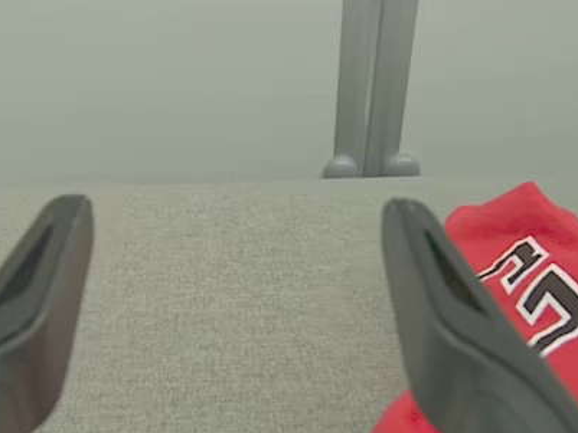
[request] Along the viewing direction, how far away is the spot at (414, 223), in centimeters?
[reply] Approx. 10.3 centimeters.
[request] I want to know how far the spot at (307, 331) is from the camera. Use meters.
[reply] Approx. 0.325 meters.
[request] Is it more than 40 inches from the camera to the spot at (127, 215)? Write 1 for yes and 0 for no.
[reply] 0
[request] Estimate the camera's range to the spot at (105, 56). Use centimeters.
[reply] Approx. 70.6 centimeters.
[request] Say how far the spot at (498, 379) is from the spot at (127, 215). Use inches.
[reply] Approx. 14.3 inches.
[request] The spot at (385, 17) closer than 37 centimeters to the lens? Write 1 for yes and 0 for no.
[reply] 0
